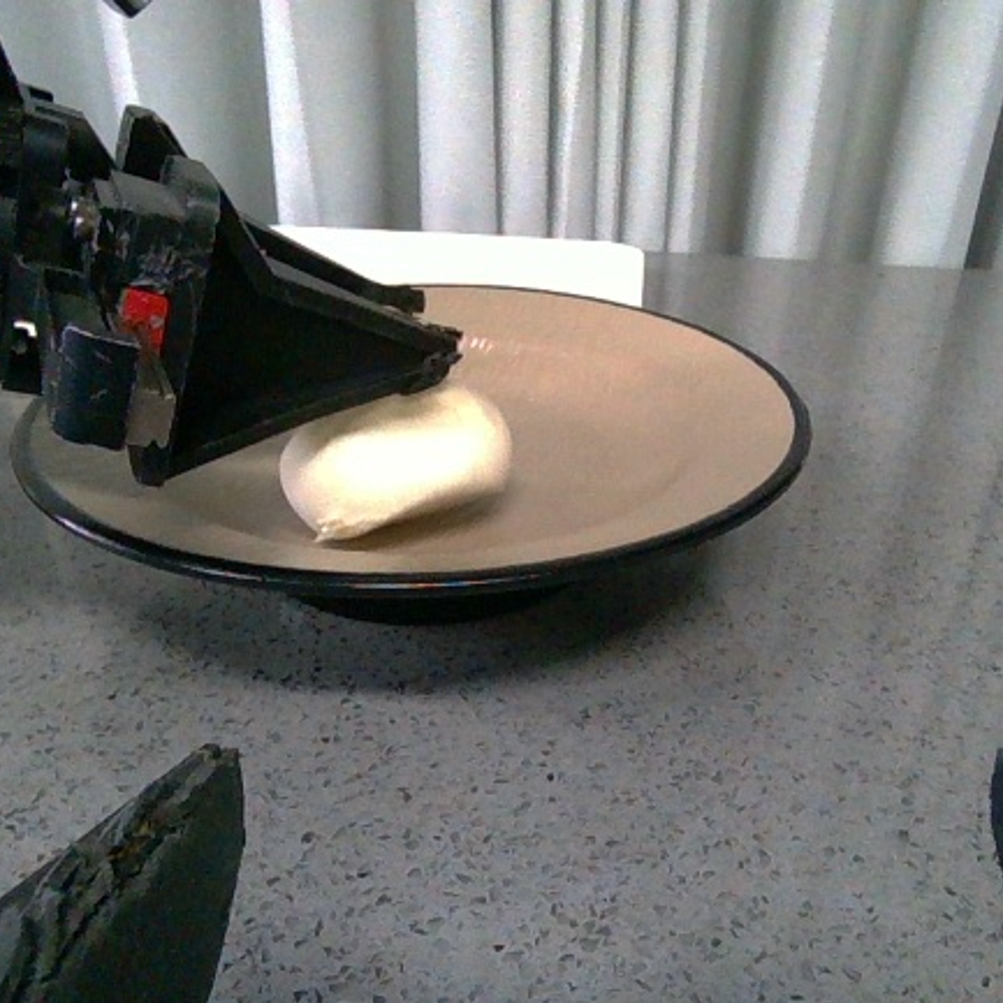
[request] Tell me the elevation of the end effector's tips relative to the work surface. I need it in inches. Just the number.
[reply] 3
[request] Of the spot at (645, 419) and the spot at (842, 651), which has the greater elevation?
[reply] spot at (645, 419)
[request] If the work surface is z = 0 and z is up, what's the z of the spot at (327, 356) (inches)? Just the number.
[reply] 3
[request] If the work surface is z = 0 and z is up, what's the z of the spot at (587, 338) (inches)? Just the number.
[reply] 2
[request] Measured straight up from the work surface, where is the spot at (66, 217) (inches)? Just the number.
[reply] 4
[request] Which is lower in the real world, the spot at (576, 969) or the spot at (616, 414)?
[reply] spot at (576, 969)
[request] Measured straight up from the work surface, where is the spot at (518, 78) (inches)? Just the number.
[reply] 4
